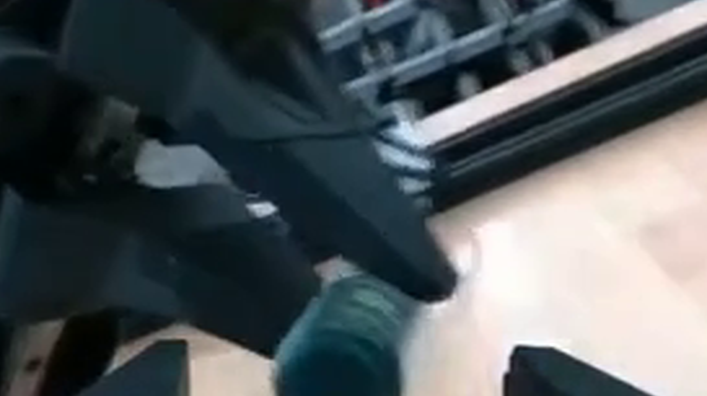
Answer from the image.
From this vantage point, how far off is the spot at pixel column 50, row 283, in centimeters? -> approx. 15.9 centimeters
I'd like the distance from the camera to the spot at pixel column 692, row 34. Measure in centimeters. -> approx. 61.1 centimeters
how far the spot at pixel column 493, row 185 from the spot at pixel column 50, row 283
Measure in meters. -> approx. 0.437 meters
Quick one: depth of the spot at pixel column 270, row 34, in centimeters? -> approx. 17.0 centimeters
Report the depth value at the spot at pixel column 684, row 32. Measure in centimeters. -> approx. 62.0 centimeters
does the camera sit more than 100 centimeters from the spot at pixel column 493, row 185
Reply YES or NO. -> NO
